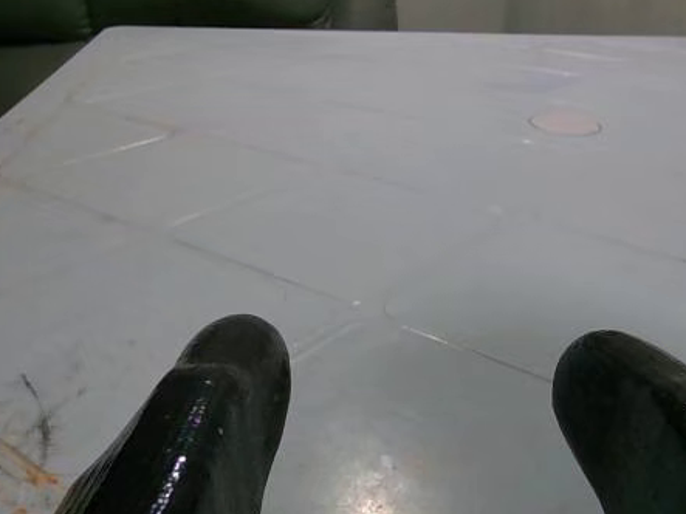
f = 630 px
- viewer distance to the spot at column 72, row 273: 259 millimeters
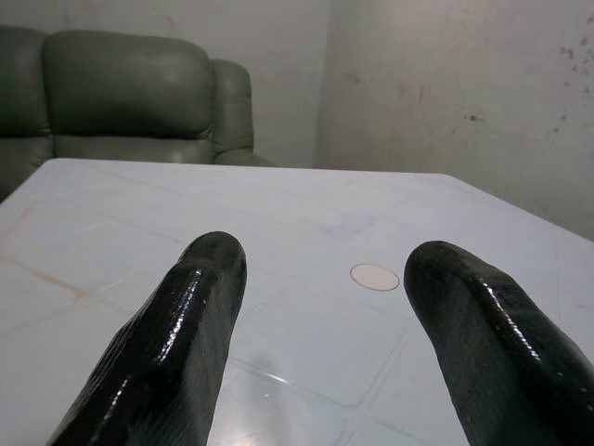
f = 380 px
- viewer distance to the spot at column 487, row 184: 921 millimeters
